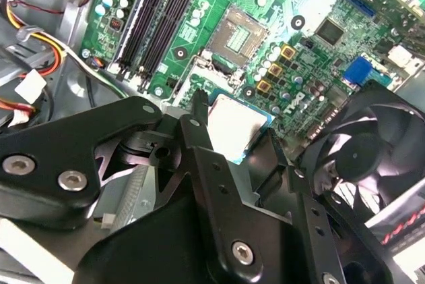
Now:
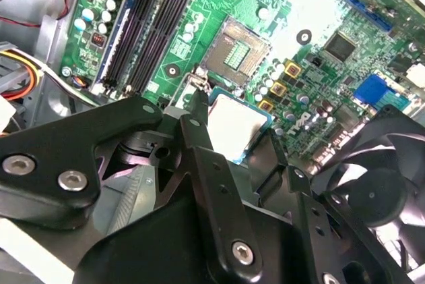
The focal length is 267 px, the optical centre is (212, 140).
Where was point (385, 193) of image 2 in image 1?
[366, 152]
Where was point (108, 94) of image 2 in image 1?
[123, 74]
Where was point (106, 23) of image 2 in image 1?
[123, 9]
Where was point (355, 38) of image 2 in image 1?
[343, 23]
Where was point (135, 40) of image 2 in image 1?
[148, 25]
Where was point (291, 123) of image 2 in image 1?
[287, 103]
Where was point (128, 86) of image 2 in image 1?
[141, 67]
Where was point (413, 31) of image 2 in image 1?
[391, 15]
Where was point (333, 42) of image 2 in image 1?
[323, 27]
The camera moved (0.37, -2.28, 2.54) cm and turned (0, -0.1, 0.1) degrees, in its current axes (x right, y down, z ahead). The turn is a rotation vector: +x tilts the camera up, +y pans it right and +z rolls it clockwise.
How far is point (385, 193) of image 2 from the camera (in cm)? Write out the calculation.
In image 1: (366, 152)
Lens distortion: small
Without the rotation = (366, 152) rotated by (0, 0.1, -0.1) degrees = (367, 152)
Parallax in y = 152 - 193 = -41 px
Pixels from centre = 152 - 140 = 12 px
Depth = (focal length × move down - pixels from centre × move ahead) / parallax = (267 × (-2.28) - 12 × 2.54) / (-41) = (-608.76 - 30.48) / (-41) = -639.24 / (-41) = 15.6 cm
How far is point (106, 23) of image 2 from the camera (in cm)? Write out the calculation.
In image 1: (123, 9)
Lens distortion: small
Without the rotation = (123, 9) rotated by (0, 0.1, -0.1) degrees = (123, 9)
Parallax in x = 123 - 106 = 17 px
Pixels from centre = 123 - 212 = -89 px
Depth = (focal length × move right - pixels from centre × move ahead) / parallax = (267 × 0.37 - (-89) × 2.54) / 17 = (98.79 - (-226.06)) / 17 = 324.85 / 17 = 19.1 cm
